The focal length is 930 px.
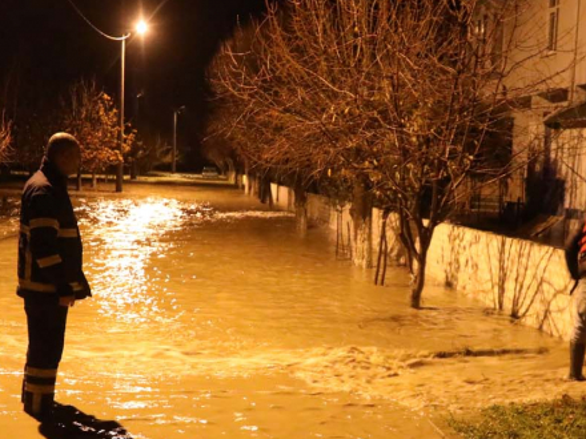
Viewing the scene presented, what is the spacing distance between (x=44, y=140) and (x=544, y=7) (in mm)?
23763

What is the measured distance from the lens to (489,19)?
1372cm

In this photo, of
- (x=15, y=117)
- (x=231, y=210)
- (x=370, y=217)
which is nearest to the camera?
(x=370, y=217)

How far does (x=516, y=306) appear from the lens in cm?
1191

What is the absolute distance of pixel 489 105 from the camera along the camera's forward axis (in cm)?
1316

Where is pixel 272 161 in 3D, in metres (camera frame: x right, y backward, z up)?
(-0.45, -21.64, 1.31)

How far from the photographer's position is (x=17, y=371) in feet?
27.7

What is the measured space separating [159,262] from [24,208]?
34.5 ft

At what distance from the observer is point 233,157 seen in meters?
55.7

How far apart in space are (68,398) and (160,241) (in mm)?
13955

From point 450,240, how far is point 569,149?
9.09 metres

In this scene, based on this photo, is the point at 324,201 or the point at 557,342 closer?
the point at 557,342

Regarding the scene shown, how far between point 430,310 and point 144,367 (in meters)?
5.08

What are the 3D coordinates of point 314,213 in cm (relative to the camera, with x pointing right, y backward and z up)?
(70, -2872, 17)

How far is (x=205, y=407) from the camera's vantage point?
7.37 meters

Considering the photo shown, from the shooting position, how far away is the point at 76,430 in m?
6.69

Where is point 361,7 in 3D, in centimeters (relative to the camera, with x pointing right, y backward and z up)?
(97, -1312, 294)

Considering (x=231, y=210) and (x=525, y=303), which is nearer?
(x=525, y=303)

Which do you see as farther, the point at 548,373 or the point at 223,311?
the point at 223,311

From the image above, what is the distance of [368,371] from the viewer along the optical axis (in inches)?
347

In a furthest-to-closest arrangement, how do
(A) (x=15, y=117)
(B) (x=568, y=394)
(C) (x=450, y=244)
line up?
(A) (x=15, y=117) > (C) (x=450, y=244) > (B) (x=568, y=394)

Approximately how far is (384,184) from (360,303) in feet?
5.79

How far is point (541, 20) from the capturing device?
2509 centimetres
